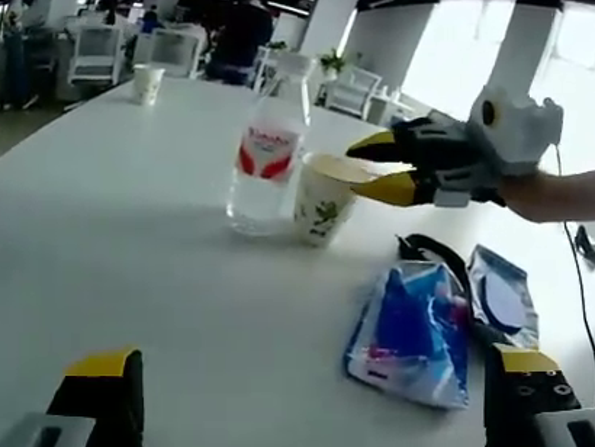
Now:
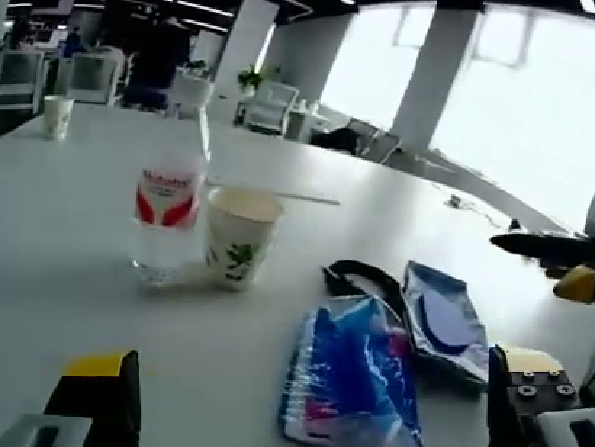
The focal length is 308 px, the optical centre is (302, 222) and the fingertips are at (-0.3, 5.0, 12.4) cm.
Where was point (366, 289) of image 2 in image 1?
[435, 260]
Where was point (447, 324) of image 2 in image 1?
[505, 306]
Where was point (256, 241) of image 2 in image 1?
[342, 201]
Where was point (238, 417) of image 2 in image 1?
[309, 352]
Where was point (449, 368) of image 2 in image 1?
[501, 341]
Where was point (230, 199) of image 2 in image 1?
[322, 162]
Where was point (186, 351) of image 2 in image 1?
[268, 292]
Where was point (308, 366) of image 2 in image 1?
[376, 317]
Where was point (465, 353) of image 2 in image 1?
[516, 335]
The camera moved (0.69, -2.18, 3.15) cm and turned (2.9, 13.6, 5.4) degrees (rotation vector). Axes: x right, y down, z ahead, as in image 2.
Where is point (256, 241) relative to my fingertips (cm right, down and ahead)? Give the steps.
Same point in image 1: (342, 201)
Lens distortion: small
Without the rotation = (342, 201) rotated by (-2.9, -13.6, -5.4) degrees = (267, 216)
Shift in y = 216 - 241 = -25 px
Pixels from centre = 216 - 222 = -6 px
Depth = (focal length * move down - pixels from centre * move ahead) / shift = (308 * (-2.18) - (-6) * 3.15) / (-25) = (-671.44 - (-18.9)) / (-25) = -652.54 / (-25) = 26.1 cm
Right of the camera = (x - centre x) * depth / focal length = (256 - 302) * 26.1 / 308 = -3.9 cm
Down from the camera = (y - centre y) * depth / focal length = (241 - 222) * 26.1 / 308 = 1.6 cm
From the fingertips = (right, down, depth) - fingertips = (-3.9, 1.6, 26.1) - (-0.3, 5.0, 12.4) = (-3.6, -3.4, 13.7) cm
Is that point where the fingertips would close? no
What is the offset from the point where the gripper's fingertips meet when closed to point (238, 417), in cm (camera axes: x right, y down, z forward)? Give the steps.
Same point in image 1: (309, 352)
Lens distortion: too large to triangulate
Depth ≈ 16.5 cm
Right of the camera ≈ -4.1 cm
Down from the camera ≈ 12.4 cm
From the fingertips = (right, down, depth) - fingertips = (-4.1, 12.4, 16.5) - (-0.3, 5.0, 12.4) = (-3.8, 7.4, 4.1) cm
Is that point where the fingertips would close? no
